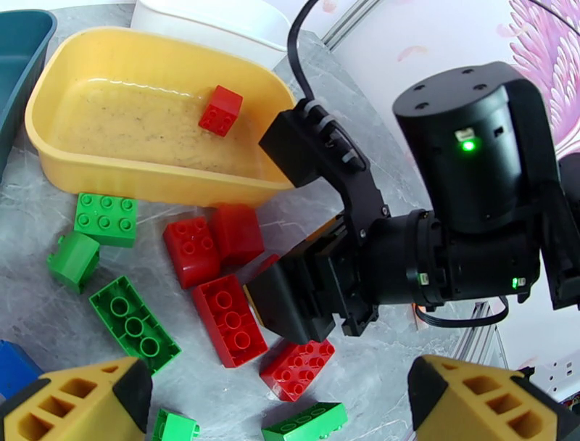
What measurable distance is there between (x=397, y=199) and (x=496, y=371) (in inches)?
16.84

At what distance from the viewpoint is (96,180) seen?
178 mm

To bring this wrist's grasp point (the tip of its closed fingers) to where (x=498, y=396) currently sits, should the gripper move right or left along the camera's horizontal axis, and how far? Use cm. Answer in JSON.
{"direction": "right", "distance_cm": 5.6}

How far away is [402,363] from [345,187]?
0.26 meters

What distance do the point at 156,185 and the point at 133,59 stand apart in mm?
156

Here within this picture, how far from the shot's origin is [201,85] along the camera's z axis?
0.961ft

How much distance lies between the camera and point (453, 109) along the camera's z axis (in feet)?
0.30

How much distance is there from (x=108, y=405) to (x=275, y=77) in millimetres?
316

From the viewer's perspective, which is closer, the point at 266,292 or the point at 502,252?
the point at 502,252

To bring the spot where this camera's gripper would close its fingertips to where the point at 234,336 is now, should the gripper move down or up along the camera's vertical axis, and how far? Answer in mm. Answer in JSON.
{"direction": "down", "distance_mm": 29}

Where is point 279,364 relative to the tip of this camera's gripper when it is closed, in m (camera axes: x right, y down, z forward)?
(-0.004, 0.058, 0.132)

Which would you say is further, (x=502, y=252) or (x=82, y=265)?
(x=82, y=265)

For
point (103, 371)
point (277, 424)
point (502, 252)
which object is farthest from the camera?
point (277, 424)

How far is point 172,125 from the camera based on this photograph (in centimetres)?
27.3

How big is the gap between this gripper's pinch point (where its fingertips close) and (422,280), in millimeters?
102

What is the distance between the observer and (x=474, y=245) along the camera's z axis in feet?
0.44

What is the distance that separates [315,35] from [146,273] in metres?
0.66

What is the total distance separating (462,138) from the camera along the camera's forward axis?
0.315ft

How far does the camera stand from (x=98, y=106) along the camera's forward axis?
0.761 feet

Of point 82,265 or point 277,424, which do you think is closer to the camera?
point 82,265

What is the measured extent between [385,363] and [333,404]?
11.1cm

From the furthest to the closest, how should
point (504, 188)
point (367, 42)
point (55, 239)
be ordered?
point (367, 42)
point (55, 239)
point (504, 188)

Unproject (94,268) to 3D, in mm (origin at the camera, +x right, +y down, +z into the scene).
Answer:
(-133, 29, 185)

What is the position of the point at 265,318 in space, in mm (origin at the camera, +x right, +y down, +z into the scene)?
(-11, 62, 205)

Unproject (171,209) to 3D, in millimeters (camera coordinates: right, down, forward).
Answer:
(-92, -16, 244)

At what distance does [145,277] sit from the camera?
208mm

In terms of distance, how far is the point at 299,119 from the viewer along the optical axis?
0.584 feet
